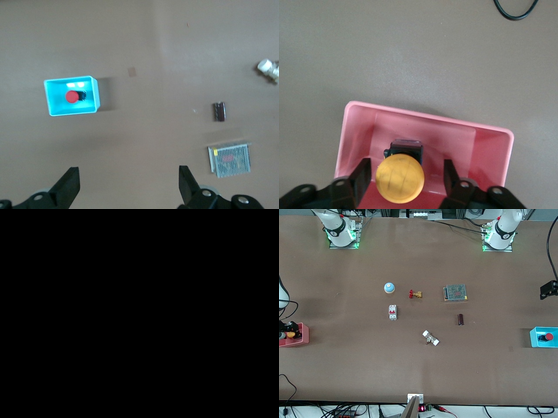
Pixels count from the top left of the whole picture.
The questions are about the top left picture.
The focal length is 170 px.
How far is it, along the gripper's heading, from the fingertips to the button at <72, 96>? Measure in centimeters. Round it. 33cm.
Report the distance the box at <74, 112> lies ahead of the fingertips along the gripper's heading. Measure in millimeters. 355mm.
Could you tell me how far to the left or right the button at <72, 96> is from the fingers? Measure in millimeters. Left: 189mm.
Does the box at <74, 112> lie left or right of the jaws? Left.
